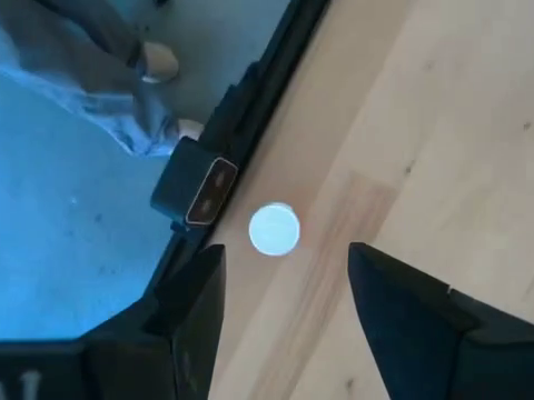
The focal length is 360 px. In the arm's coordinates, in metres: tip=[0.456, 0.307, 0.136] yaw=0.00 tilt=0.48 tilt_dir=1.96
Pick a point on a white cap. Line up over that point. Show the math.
White cap: pixel (275, 227)
Going straight down, the gripper lands at: (313, 241)
Offset right in the picture ≈ -0.016 m
Offset up in the picture ≈ 0.009 m
Picture right, in the arm's axes = (cos(yaw), sin(yaw)) = (cos(0.00), sin(0.00)) = (1.000, 0.000)
Picture up, in the arm's axes = (-sin(yaw), cos(yaw)) = (0.000, 1.000)
Move = offset right * picture right + offset up * picture up = -0.016 * (1.000, 0.000) + 0.009 * (0.000, 1.000) = (-0.016, 0.009) m
New position = tip + move = (0.456, 0.307) + (-0.016, 0.009) = (0.440, 0.316) m
Distance to move = sqrt((-0.016)^2 + 0.009^2) = 0.018 m
Lined up before the move (within 0.02 m)? 0.018 < 0.02, so yes
